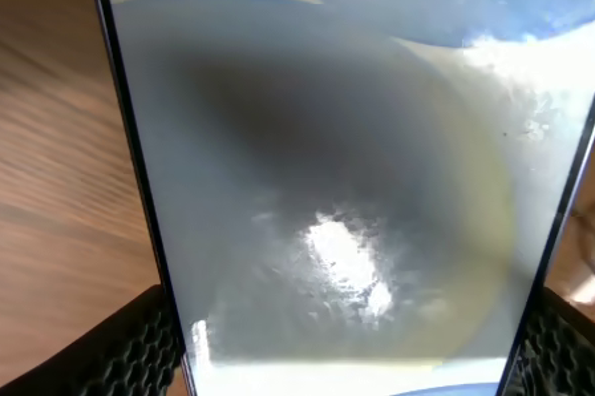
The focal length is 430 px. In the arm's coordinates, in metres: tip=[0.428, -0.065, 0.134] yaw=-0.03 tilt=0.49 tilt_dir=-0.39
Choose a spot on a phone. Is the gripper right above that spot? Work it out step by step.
Phone: pixel (349, 158)
Spot straight below the gripper: (332, 311)
Error right in the image ~ 0.002 m
Error up in the image ~ 0.042 m
Image right, in the arm's axes = (cos(yaw), sin(yaw)) = (cos(-0.03), sin(-0.03)) = (1.000, -0.030)
Image up, in the arm's axes = (-sin(yaw), cos(yaw)) = (0.030, 1.000)
Move = error right * image right + error up * image up = 0.002 * (1.000, -0.030) + 0.042 * (0.030, 1.000) = (0.003, 0.042) m
New position = tip + move = (0.428, -0.065) + (0.003, 0.042) = (0.431, -0.023) m
Distance to move = sqrt(0.003**2 + 0.042**2) = 0.042 m
Lined up (within 0.02 m)? 0.042 >= 0.02, so no
